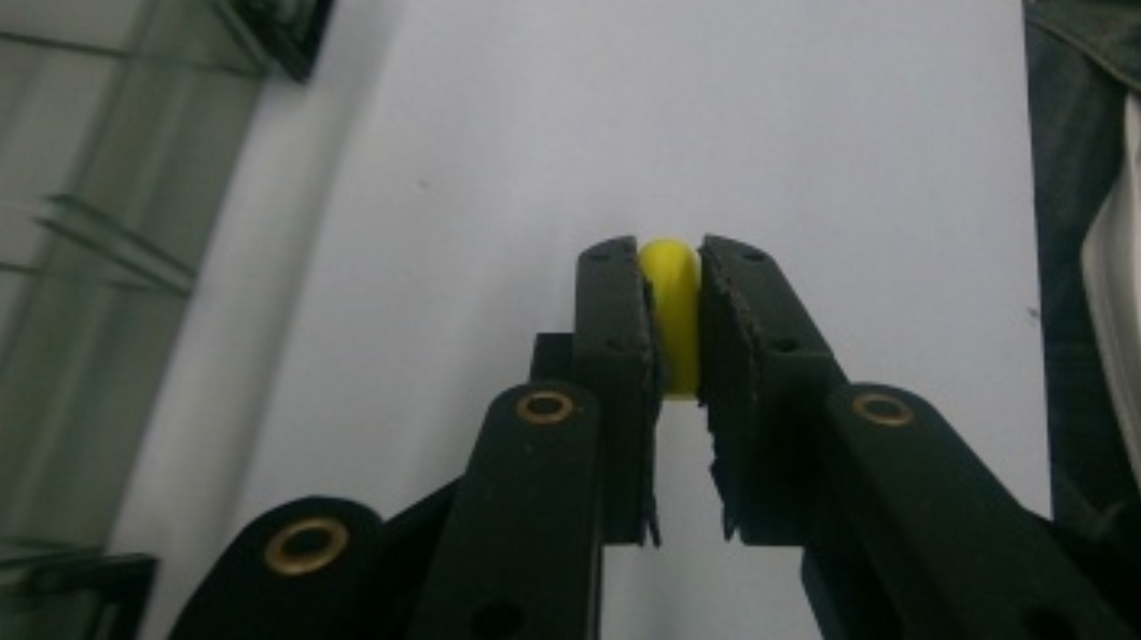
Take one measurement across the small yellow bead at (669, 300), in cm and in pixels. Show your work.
Real span: about 2.1 cm
Edge pixels: (669, 240), (669, 399)
Span in the image = 399 - 240 = 159 px
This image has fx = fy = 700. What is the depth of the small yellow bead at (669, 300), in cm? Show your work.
Depth = focal length * real span / span in the image = 700 * 2.1 / 159 = 9.2 cm
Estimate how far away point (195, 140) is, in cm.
12.5
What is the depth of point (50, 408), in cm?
9.7
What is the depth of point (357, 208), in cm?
14.6
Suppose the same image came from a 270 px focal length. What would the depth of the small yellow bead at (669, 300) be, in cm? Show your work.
Depth = focal length * real span / span in the image = 270 * 2.1 / 159 = 3.6 cm
